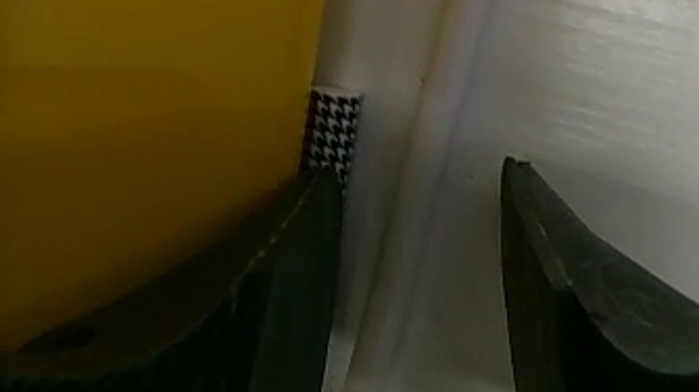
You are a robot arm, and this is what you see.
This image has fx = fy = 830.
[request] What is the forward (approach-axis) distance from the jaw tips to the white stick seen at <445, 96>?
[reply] About 1.5 cm.
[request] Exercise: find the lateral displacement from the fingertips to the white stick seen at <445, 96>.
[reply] Right by 0.5 cm.
